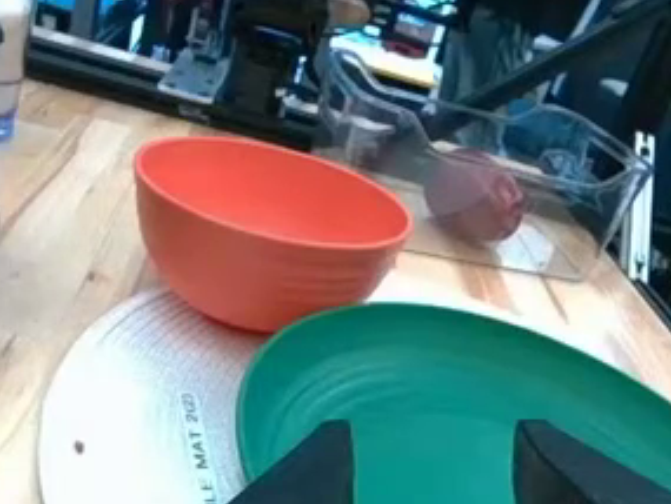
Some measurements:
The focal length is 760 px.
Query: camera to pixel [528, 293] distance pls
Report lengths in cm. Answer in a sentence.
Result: Pixel [528, 293] appears at a camera distance of 58.9 centimetres.
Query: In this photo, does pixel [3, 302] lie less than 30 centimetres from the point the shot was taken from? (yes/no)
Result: No
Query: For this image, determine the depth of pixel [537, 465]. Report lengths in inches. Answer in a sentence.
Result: In camera coordinates, pixel [537, 465] has a depth of 3.6 inches.
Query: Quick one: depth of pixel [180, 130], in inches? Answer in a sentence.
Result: Along the camera's viewing axis, pixel [180, 130] is 27.3 inches out.
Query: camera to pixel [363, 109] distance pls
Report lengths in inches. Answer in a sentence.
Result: The distance from the camera to pixel [363, 109] is 22.8 inches.
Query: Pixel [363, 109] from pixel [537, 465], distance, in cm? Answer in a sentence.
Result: The real-world distance between pixel [363, 109] and pixel [537, 465] is approximately 50.7 centimetres.
